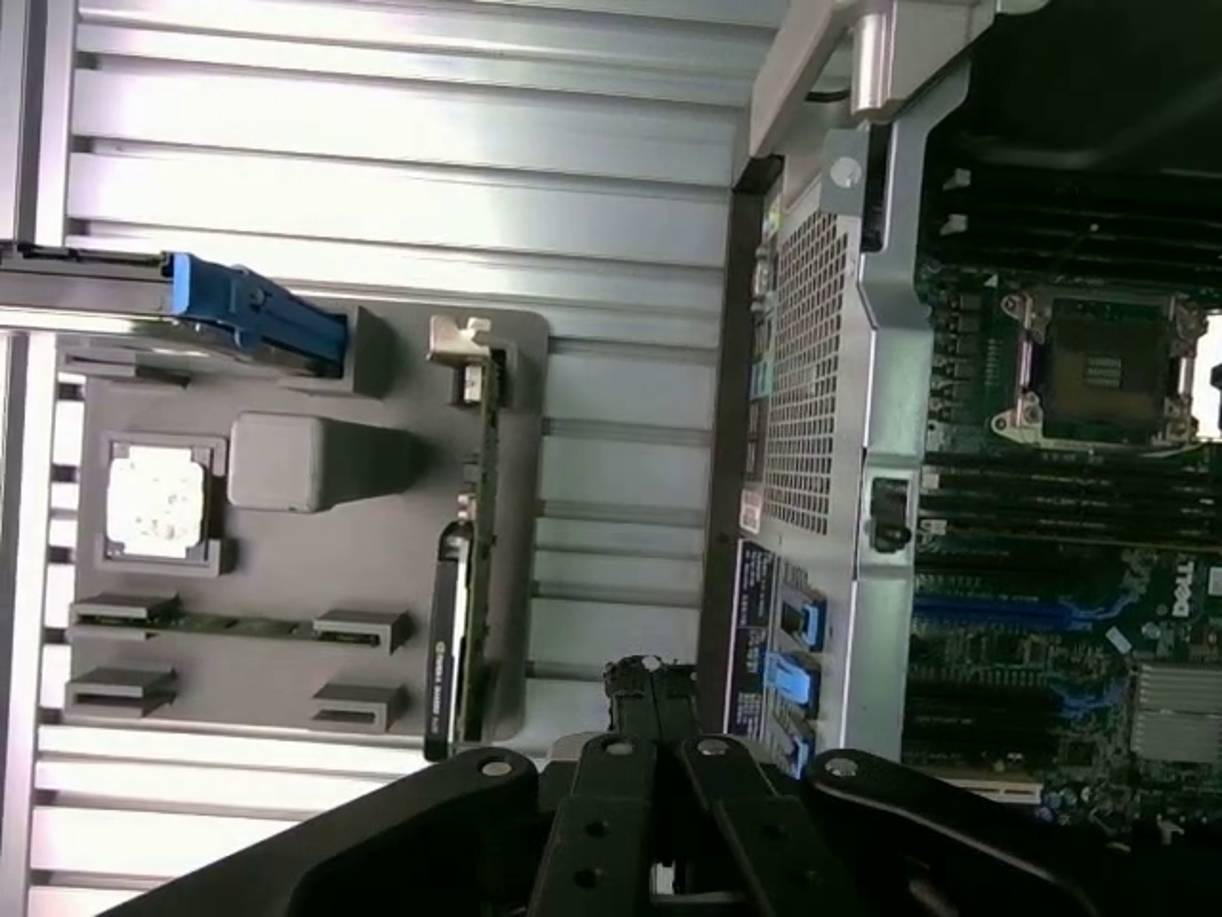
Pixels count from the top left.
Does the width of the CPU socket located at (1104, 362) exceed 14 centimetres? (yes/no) No
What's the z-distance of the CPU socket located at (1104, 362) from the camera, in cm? Approximately 34.9 centimetres
